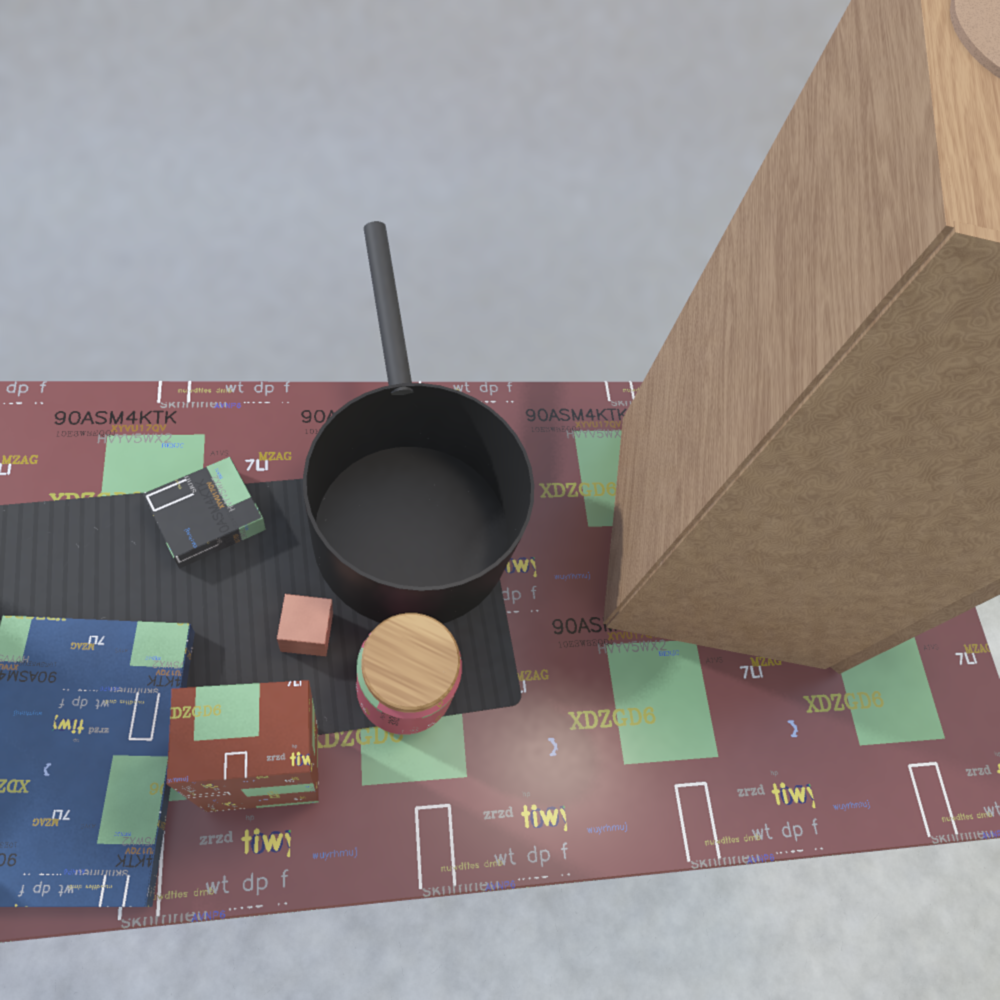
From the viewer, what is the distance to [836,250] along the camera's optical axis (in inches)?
18.36

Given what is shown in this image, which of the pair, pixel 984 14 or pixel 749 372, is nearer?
pixel 984 14

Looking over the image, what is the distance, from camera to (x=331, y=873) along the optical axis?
0.720m

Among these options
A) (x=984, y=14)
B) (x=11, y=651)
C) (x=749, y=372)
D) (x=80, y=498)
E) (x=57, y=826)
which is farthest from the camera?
(x=80, y=498)

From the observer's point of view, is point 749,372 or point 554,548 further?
point 554,548

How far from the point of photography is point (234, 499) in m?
0.815

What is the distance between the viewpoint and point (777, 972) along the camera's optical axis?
1498 millimetres

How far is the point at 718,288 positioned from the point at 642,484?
0.648ft

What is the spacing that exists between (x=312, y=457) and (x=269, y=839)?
12.65 inches

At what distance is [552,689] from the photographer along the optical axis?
0.814 m

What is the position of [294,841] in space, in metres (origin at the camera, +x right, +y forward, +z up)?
(-0.171, 0.726, -0.284)

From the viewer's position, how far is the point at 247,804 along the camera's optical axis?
70.5 cm

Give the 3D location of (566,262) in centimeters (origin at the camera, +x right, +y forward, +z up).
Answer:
(9.1, 119.4, 32.4)

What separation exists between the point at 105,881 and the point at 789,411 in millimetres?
605

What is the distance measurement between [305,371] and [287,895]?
853 mm

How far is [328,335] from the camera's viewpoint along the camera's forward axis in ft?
4.236

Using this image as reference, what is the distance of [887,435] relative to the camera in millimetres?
493
